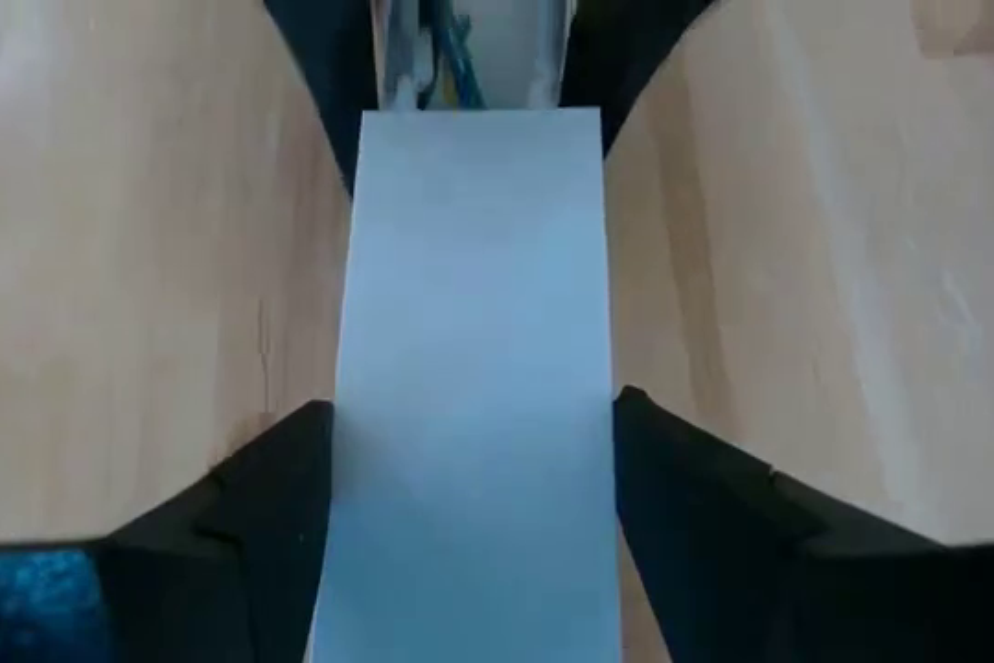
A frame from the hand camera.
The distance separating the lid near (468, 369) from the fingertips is 0.015 m.
